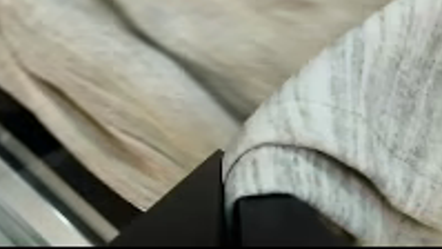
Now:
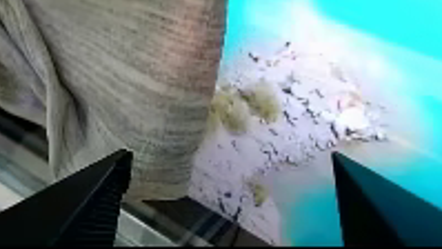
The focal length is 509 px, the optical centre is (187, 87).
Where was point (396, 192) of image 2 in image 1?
on the gripper
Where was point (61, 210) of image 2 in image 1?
on the gripper
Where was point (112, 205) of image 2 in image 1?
on the gripper
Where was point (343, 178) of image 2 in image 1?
on the gripper
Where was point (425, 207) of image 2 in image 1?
on the gripper
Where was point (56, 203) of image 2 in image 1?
on the gripper
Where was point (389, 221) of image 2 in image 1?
on the gripper
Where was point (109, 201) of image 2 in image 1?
on the gripper
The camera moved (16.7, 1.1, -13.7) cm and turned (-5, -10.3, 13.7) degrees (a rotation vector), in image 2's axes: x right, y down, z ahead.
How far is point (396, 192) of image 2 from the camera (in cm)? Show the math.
Same point in image 1: it moves with the camera, so can't triangulate
Depth ≈ 13.1 cm
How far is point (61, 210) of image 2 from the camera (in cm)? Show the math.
Same point in image 1: it moves with the camera, so can't triangulate
Depth ≈ 12.0 cm
